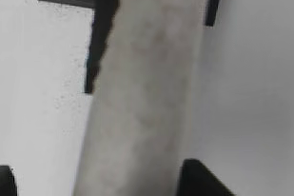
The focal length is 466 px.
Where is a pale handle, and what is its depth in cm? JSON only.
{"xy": [143, 103], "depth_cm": 7.0}
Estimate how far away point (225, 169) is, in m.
0.234
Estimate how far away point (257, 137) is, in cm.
22.7
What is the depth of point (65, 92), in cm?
22.2
